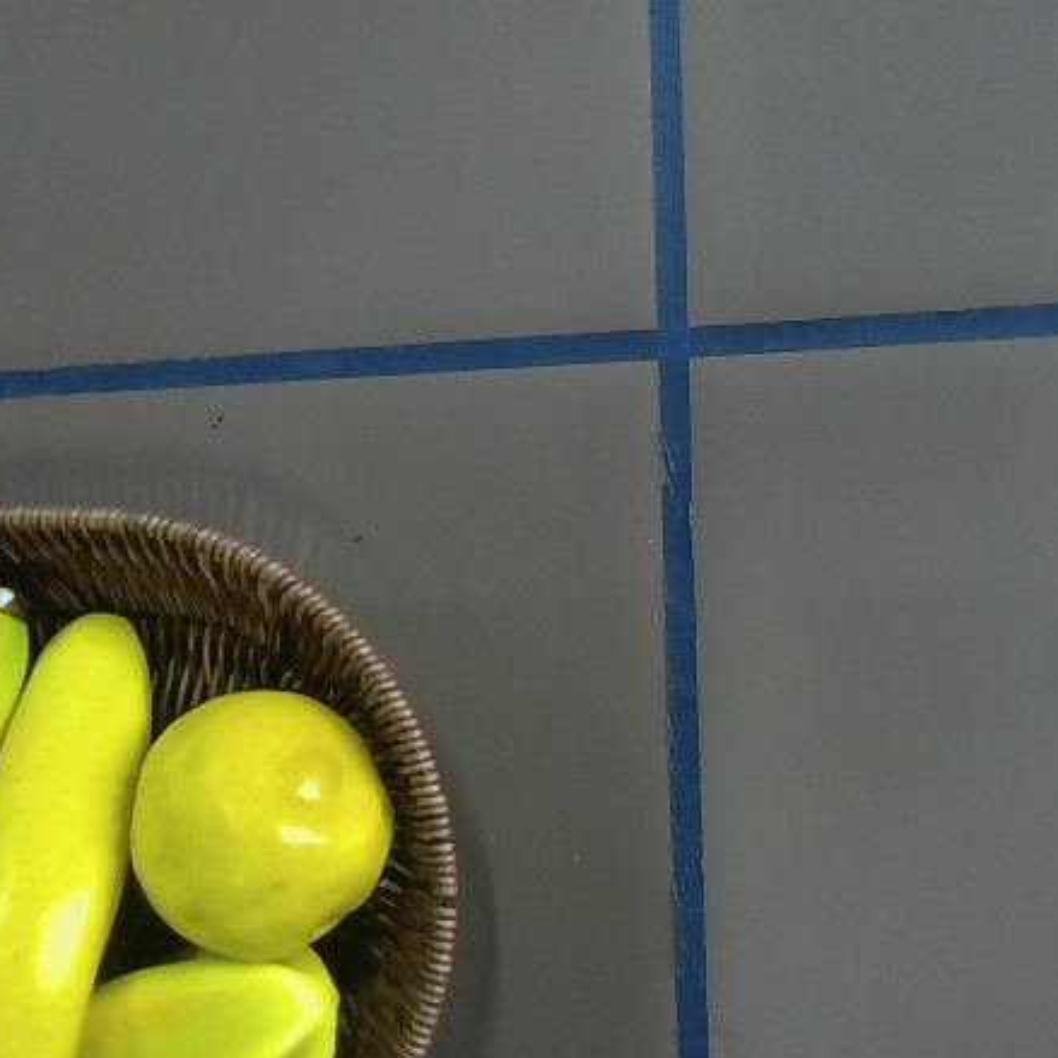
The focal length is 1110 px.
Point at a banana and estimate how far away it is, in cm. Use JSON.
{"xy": [44, 873], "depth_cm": 30.1}
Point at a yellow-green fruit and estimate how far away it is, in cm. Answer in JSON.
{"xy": [210, 1049], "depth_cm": 31.5}
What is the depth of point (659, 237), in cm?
36.8
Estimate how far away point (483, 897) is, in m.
0.373
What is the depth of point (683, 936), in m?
0.366
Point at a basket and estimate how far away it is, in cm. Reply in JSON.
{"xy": [225, 620], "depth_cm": 36.8}
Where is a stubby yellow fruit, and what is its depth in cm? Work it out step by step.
Pixel: (263, 818)
Edges: (198, 706), (315, 938)
Size in the image = sqrt((315 - 198)^2 + (938 - 706)^2) = 260 px
Actual size ≈ 7.5 cm
Depth = focal length * actual size / size in the image = 1110 * 7.5 / 260 = 32.0 cm
